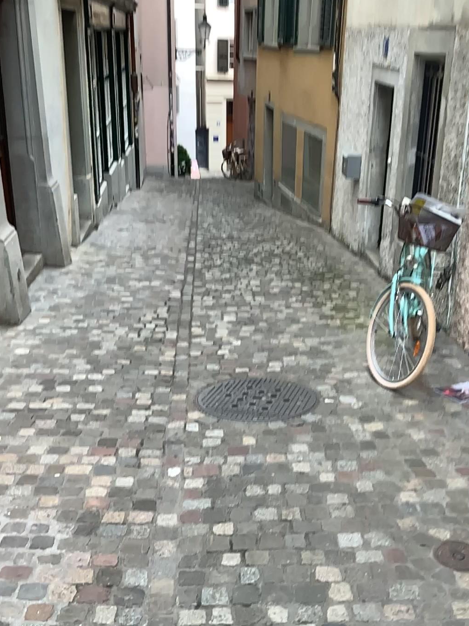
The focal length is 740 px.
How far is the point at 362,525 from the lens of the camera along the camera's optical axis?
114 inches

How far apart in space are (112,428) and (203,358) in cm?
111

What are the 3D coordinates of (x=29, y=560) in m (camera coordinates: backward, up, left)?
(-2.63, -0.87, 0.72)

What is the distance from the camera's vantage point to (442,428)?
3.72 meters

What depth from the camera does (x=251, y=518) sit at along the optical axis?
9.72 feet

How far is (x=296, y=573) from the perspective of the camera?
8.52 ft

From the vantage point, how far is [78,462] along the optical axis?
337 cm

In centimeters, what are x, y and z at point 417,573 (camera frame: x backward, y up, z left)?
(-258, -92, -65)

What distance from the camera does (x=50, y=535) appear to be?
2788 mm

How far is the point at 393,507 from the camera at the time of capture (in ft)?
9.89

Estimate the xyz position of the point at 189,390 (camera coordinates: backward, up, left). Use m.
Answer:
(-4.27, -0.44, 0.26)

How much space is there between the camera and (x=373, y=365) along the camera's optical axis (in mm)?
4410

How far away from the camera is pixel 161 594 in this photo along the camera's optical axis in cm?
248
